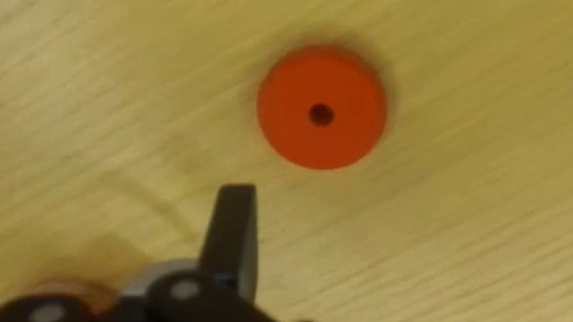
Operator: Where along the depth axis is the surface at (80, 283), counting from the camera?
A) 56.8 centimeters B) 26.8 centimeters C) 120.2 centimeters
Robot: B)
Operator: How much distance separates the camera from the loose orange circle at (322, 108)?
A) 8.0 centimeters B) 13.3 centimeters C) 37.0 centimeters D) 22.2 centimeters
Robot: D)
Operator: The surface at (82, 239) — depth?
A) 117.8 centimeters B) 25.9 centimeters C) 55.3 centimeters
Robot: B)
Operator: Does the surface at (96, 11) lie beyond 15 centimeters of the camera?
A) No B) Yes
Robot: B)
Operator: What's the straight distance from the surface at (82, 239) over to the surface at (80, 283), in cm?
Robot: 1.8 centimeters
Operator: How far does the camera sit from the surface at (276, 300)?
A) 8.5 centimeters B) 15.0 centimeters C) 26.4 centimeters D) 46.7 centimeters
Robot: C)
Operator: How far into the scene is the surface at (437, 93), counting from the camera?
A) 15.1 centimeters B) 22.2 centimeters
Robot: B)
